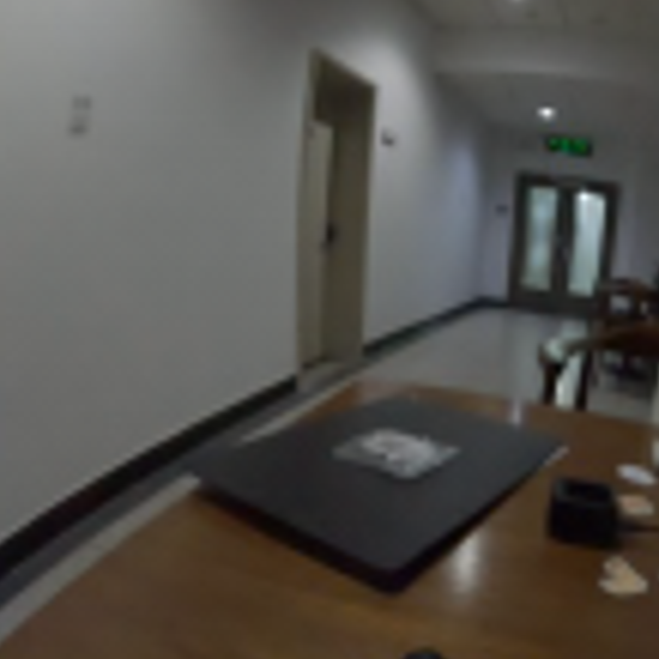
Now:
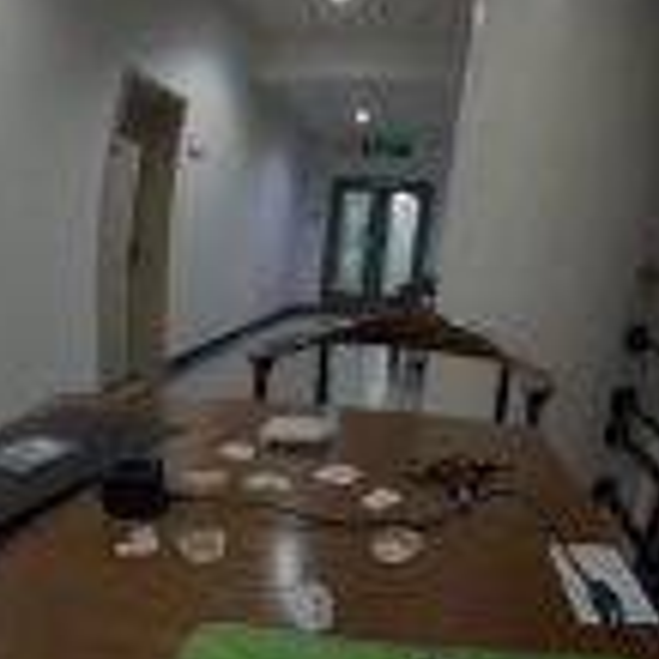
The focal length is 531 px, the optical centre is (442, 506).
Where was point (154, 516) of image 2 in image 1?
[614, 548]
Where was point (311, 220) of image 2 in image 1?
[498, 214]
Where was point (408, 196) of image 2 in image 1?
[593, 195]
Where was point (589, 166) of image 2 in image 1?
out of view
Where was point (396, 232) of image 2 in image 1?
[583, 231]
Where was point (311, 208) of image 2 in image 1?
[497, 202]
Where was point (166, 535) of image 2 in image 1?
[645, 571]
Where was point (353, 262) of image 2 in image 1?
[541, 259]
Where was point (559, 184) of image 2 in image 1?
out of view
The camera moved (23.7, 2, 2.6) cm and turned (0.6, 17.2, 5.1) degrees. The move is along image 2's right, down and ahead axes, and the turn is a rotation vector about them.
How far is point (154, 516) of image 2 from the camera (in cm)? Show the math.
Match in image 1: (614, 548)
Lens distortion: too large to triangulate
Estimated depth ≈ 37.1 cm
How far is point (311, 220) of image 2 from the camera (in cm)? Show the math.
Match in image 1: (498, 214)
Lens distortion: too large to triangulate
Estimated depth ≈ 588.7 cm
